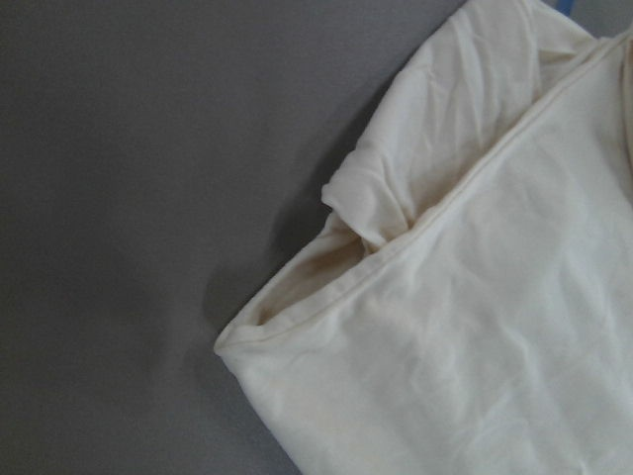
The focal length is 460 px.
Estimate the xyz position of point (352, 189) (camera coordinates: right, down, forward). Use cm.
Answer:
(1.3, -1.9, 17.2)

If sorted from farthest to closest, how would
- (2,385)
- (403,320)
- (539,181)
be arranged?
(539,181), (403,320), (2,385)

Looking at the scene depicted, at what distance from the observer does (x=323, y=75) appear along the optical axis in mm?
186

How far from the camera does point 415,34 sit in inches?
7.81

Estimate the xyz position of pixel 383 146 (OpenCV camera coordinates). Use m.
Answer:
(0.026, -0.037, 0.181)

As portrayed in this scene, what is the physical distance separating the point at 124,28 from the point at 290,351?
131 mm

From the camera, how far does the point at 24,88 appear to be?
15.3 centimetres

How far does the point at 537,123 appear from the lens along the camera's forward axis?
0.21m

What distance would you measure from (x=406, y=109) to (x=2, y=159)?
0.494ft

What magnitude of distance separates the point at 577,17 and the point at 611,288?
13.9cm

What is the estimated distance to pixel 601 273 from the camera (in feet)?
0.79

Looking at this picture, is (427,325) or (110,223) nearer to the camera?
(110,223)

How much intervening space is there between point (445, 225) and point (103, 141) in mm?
140

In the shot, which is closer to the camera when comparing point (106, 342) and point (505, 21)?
point (106, 342)

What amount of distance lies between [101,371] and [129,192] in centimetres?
6.6

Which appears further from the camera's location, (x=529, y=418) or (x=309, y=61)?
(x=529, y=418)

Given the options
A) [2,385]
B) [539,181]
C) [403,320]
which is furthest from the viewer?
[539,181]

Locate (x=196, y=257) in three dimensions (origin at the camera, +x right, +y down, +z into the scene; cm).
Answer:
(-4.6, 0.7, 17.6)

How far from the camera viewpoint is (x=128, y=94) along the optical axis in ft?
0.54

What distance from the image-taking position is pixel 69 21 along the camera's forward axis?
15.6cm

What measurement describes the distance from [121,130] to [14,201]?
43 millimetres

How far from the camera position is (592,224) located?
0.23 metres

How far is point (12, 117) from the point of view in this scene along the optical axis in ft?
0.50
